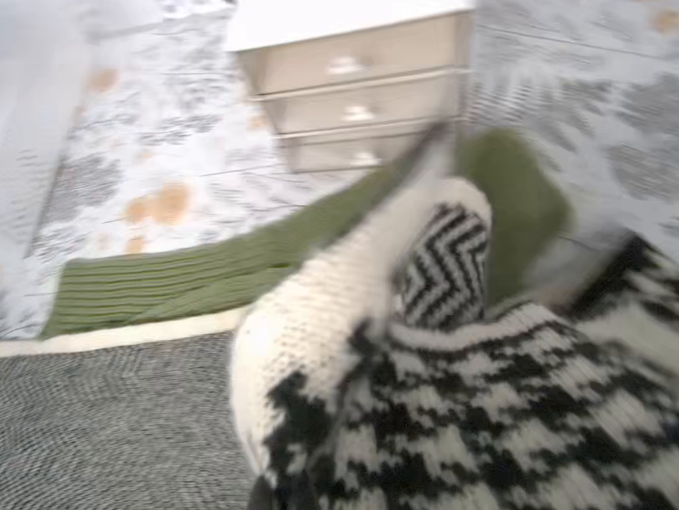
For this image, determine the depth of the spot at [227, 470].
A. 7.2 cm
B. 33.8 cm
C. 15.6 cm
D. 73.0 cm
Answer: B
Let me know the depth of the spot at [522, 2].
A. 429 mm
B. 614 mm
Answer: A
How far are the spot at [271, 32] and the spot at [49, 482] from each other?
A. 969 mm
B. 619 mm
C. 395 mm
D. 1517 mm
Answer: C
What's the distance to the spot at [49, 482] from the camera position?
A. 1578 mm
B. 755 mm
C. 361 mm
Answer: C
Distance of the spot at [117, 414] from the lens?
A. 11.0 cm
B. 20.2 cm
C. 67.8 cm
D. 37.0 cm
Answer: D
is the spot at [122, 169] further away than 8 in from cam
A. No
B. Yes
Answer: B
